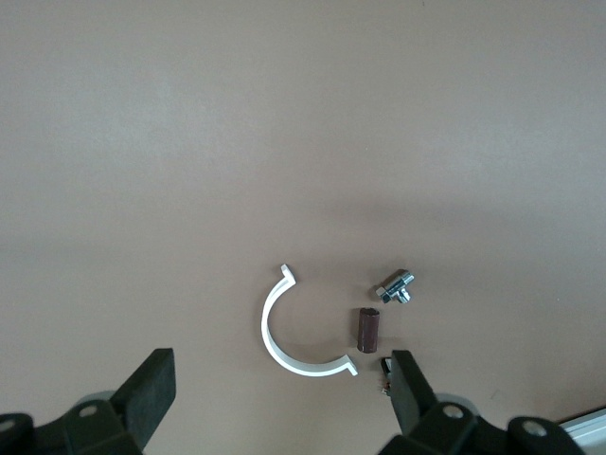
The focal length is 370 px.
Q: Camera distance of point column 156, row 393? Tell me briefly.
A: I'd estimate 133 millimetres.
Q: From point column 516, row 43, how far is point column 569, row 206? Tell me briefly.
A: Roughly 251 millimetres.
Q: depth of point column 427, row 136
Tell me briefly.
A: It's 517 millimetres away.
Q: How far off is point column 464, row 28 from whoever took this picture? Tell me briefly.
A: Roughly 494 millimetres from the viewpoint.
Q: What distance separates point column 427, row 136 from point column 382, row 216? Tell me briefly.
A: About 130 millimetres apart.
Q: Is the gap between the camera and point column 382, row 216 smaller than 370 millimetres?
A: No.
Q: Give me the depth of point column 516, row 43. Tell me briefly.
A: Its depth is about 501 millimetres.
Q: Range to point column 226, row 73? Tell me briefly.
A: 485 millimetres.
